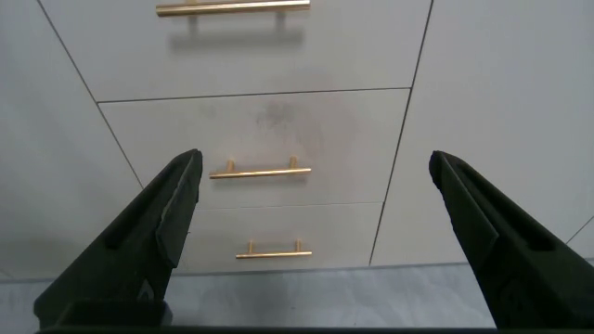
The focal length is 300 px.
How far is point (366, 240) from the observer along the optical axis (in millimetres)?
638

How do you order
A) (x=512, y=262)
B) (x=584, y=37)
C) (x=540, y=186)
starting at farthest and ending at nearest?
(x=540, y=186)
(x=584, y=37)
(x=512, y=262)

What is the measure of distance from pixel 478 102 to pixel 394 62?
0.452 feet

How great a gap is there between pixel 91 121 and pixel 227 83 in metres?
0.195

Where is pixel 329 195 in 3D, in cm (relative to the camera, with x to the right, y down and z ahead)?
(6.0, 5.0, 52.7)

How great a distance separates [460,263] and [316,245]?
0.425 meters

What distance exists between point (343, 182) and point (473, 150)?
8.07 inches

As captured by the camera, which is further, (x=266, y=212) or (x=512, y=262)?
(x=266, y=212)

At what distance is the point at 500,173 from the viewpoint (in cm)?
49.9

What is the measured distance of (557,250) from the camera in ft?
0.251

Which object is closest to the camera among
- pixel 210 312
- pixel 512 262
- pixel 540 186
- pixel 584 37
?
pixel 512 262

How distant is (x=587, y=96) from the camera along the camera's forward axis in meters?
0.395

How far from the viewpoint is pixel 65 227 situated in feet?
1.942

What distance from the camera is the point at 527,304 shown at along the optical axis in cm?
7.5

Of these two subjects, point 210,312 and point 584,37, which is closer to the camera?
point 584,37

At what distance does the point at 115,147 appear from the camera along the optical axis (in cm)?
43.3

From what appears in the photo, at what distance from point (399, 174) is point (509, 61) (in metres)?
0.214

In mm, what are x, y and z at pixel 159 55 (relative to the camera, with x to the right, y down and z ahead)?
(-154, -127, 340)

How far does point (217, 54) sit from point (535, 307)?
1.140 ft

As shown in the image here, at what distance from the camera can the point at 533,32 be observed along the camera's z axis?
33.2 centimetres

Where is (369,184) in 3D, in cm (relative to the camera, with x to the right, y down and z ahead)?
(12.6, 2.9, 51.0)

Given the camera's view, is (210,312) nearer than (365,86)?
No

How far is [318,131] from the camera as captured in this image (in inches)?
16.80
